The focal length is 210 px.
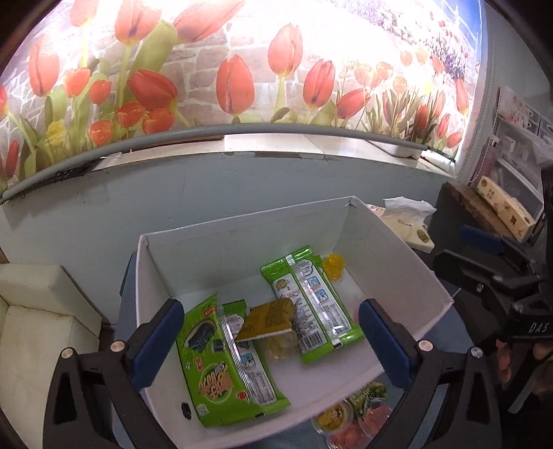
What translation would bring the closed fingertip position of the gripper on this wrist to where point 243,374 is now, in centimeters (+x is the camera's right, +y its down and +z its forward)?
(-2.9, 9.9, 4.8)

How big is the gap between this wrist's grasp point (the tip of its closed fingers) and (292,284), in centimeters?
15.2

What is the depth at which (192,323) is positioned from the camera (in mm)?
221

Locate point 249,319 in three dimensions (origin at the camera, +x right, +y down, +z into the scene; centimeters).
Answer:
(-2.8, 9.6, 23.9)

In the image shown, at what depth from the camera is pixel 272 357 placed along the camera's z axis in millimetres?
225

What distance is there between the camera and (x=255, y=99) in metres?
0.287

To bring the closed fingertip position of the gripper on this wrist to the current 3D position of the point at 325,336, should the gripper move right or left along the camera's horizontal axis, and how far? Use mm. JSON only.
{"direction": "right", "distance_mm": 62}

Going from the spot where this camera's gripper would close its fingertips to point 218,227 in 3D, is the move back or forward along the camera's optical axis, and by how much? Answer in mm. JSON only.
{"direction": "forward", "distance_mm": 98}

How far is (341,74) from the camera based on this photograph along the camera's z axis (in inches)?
11.00

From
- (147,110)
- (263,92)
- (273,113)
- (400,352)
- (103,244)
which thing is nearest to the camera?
(400,352)

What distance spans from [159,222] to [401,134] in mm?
607

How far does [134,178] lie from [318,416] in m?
0.465

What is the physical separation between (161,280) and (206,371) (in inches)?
5.00

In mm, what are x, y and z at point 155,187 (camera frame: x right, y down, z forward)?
(-227, -100, 359)

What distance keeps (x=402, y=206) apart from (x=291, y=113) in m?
0.238

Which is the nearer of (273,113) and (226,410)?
(226,410)

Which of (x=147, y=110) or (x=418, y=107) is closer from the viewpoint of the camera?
(x=147, y=110)

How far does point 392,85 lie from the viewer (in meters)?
0.306

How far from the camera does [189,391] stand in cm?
17.0

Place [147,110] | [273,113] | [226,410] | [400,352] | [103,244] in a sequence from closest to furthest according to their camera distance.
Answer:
[400,352] → [226,410] → [147,110] → [273,113] → [103,244]

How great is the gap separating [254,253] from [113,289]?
1.809 feet

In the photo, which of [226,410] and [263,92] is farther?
[263,92]

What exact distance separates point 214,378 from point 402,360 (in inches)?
7.12

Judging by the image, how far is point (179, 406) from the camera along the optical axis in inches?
4.93

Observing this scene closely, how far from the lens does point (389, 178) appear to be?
0.458 metres

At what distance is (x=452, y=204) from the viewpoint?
580mm

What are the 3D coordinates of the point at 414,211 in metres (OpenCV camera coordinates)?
(0.231, -0.044, 0.290)
